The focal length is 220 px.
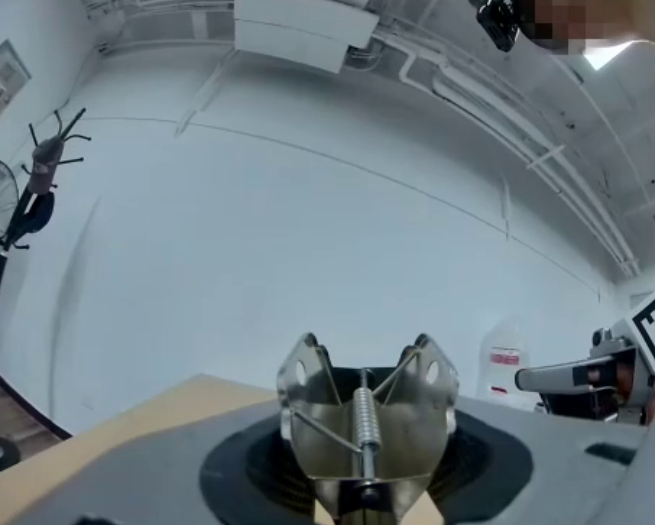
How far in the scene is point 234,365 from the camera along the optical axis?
96.5 cm

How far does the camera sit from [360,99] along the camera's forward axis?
1.63 meters

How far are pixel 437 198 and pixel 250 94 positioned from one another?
5.269ft

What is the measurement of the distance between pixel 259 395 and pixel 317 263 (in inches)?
27.39

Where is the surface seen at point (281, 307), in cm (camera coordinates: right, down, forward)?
(-23.4, 22.1, 107.9)

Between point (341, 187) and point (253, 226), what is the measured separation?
1.890ft

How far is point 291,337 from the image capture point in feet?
3.43

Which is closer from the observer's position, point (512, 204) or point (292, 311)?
point (292, 311)

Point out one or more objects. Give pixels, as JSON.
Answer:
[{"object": "metal clip", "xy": [366, 423]}]

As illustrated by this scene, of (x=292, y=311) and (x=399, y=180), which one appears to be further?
(x=399, y=180)

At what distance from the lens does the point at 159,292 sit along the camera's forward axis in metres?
0.99

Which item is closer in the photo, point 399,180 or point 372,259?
point 372,259

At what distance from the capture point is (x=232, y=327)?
1013 mm

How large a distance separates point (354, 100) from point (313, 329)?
70.72 inches

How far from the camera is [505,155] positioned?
6.275 ft

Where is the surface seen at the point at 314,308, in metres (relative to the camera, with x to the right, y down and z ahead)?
(-0.069, 0.236, 1.105)

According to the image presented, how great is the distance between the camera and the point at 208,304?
1.02 m

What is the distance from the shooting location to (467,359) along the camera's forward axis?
3.852 feet
